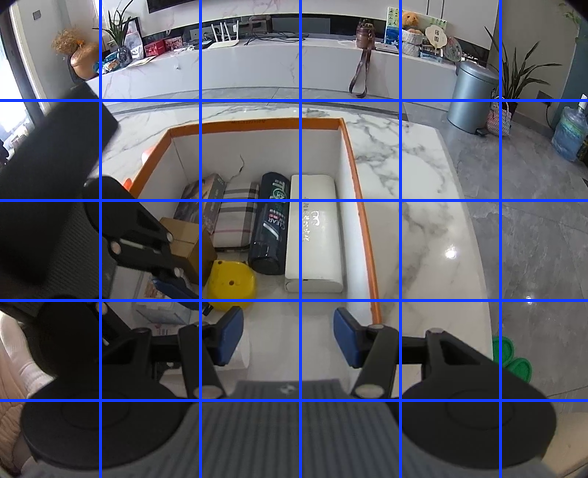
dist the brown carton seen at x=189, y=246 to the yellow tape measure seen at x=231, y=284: 59 millimeters
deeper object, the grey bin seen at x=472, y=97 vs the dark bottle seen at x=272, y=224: the grey bin
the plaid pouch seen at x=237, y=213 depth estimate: 333 millimeters
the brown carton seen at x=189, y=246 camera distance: 261 millimeters
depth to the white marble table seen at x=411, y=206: 364 millimeters
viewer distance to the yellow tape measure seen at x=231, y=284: 279 millimeters
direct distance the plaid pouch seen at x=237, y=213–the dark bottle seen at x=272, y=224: 55 millimeters
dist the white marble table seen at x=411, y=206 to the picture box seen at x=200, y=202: 286 millimeters
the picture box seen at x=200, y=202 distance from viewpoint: 322 millimeters
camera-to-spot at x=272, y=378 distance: 242 millimeters
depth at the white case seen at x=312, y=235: 300 millimeters
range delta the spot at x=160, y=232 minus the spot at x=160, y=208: -101 millimeters
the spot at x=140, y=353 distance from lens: 70 millimeters
